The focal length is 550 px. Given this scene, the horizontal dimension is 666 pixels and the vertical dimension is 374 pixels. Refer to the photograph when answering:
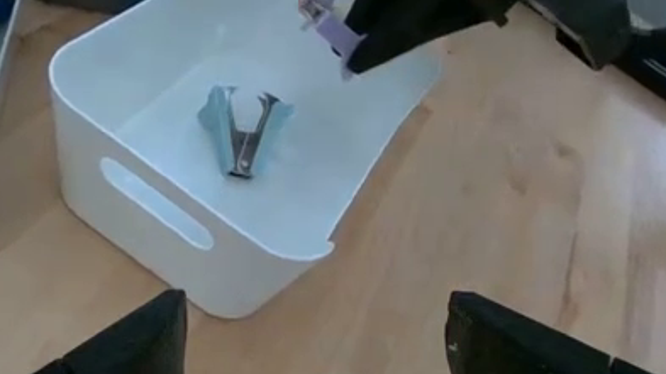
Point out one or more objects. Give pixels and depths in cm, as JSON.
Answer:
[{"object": "white bin", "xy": [209, 247], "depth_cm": 22.0}]

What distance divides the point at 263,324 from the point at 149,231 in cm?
7.9

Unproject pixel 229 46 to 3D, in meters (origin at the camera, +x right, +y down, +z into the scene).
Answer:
(-0.071, -0.096, 0.374)

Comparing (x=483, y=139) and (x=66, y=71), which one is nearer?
(x=66, y=71)

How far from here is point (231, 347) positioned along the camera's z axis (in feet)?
0.848

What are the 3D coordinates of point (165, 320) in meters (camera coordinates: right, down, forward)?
(-0.028, 0.022, 0.087)

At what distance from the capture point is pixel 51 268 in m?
0.240

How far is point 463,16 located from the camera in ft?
0.958

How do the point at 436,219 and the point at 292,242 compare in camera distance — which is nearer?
the point at 292,242

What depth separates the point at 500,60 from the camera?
21.72 inches

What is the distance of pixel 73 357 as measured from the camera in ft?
0.232

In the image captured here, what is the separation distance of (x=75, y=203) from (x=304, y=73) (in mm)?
184

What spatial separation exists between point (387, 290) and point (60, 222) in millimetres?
184

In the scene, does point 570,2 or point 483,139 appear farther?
point 483,139

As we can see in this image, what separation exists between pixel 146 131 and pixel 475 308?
0.252 metres

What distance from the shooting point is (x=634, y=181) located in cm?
52.3

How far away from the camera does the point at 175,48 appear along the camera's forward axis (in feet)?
1.013

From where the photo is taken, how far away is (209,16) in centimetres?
32.8
